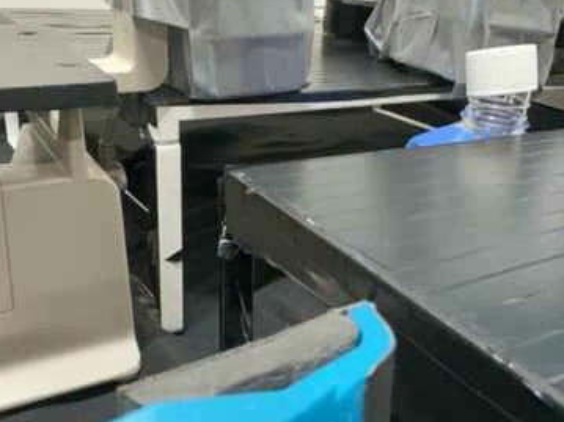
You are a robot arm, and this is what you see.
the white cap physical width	1 in
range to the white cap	15 in
